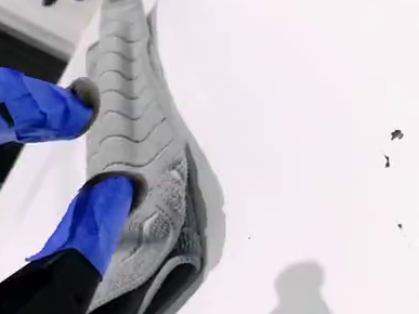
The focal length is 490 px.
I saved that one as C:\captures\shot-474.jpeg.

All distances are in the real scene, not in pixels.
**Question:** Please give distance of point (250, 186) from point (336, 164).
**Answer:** Around 46 mm.

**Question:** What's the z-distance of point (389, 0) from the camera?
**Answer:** Around 179 mm.

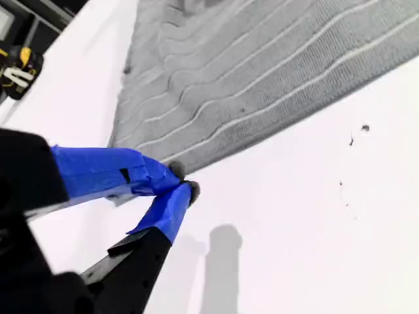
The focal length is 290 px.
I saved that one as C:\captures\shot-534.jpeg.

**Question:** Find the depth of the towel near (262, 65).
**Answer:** Around 204 mm.

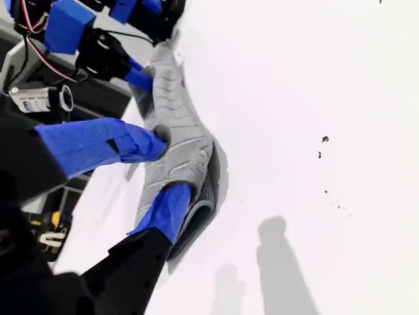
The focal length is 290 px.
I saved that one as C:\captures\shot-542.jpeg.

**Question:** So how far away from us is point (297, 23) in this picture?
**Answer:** Around 213 mm.

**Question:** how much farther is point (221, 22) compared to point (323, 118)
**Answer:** Around 206 mm.

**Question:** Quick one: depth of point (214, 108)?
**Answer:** Around 289 mm.

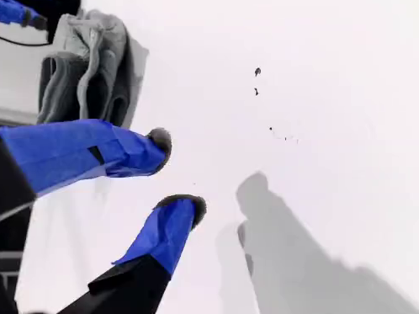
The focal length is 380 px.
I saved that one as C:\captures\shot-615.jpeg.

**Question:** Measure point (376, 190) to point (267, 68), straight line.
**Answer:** Around 69 mm.

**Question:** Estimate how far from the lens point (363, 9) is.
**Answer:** Around 119 mm.

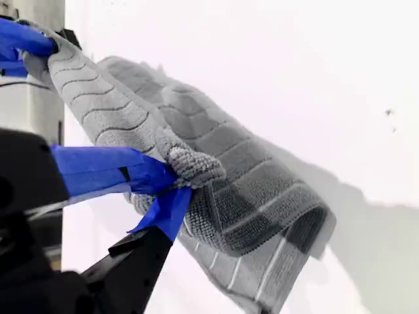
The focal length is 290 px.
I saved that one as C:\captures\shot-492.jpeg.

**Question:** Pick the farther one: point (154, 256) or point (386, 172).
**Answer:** Point (386, 172).

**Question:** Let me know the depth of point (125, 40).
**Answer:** Around 390 mm.

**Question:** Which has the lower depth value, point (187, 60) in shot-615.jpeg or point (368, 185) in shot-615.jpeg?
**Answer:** Point (368, 185) in shot-615.jpeg.

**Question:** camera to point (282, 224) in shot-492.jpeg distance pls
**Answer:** Around 152 mm.

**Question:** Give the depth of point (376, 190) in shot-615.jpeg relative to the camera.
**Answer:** Around 107 mm.

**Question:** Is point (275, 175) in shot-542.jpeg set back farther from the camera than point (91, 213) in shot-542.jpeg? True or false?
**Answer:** False.

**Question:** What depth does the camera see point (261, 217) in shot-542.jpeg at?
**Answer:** Around 174 mm.

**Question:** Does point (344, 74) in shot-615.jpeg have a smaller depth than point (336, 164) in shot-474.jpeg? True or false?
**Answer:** True.

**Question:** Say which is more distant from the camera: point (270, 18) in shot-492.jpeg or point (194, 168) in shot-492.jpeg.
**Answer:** Point (270, 18) in shot-492.jpeg.

